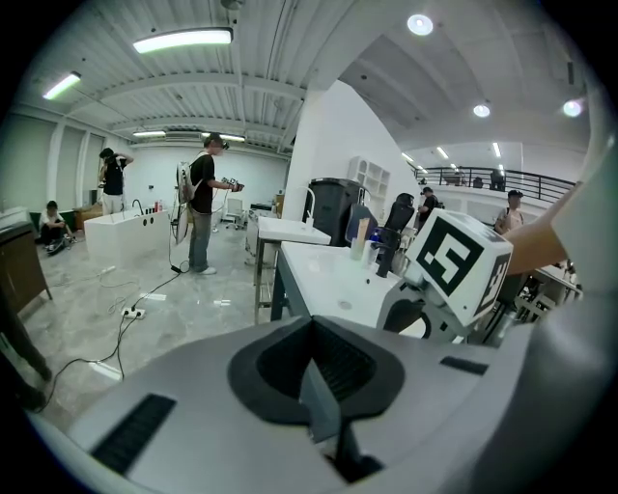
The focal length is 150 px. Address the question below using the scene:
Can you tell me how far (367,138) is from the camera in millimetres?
2545

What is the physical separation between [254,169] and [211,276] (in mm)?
3947

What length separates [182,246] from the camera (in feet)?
6.73

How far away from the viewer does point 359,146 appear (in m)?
2.53

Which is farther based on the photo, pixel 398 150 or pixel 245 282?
pixel 398 150

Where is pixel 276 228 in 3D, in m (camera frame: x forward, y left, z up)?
(0.956, 0.217, 0.111)

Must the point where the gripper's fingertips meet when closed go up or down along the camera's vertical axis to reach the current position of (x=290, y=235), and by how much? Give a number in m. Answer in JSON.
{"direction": "up", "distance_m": 0.107}

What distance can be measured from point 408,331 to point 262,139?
4981 mm

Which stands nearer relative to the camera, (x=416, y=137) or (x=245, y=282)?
(x=245, y=282)

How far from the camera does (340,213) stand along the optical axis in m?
1.45

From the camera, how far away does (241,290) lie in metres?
1.43

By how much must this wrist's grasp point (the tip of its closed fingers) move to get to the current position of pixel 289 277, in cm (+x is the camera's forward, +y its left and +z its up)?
(37.2, 7.5, -5.7)

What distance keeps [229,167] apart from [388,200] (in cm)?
469.3

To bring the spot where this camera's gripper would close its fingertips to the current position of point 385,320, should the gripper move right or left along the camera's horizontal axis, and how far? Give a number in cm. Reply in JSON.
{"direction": "right", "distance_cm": 10.2}

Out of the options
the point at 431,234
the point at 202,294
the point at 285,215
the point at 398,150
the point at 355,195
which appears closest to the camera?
the point at 431,234

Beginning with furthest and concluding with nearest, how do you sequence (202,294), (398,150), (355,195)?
(398,150) → (355,195) → (202,294)

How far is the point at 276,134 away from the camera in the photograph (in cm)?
305.4

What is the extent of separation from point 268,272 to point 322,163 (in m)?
2.03

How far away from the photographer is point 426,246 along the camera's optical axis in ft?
0.41

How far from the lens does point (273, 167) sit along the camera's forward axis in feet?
14.26

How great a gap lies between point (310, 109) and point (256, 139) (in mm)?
3010

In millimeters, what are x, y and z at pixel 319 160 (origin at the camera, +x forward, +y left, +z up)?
(2331, -178, 1475)

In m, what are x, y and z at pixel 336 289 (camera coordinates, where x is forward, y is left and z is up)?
(0.388, -0.076, -0.125)

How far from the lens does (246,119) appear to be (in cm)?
260.5

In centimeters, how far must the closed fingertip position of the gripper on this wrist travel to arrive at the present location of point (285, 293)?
70.2

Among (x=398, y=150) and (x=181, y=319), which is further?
(x=398, y=150)

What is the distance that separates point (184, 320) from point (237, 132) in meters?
4.32
